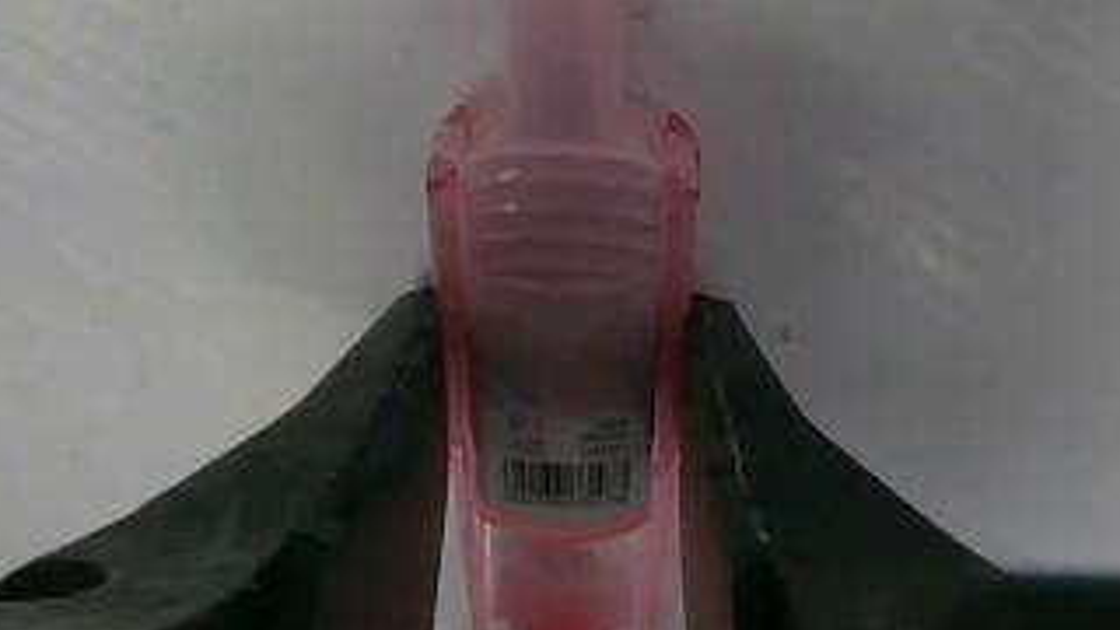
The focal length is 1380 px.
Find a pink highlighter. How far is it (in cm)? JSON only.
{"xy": [561, 341], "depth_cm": 13.7}
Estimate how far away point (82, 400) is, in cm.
15.5
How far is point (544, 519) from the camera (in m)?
0.148
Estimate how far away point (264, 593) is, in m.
0.072
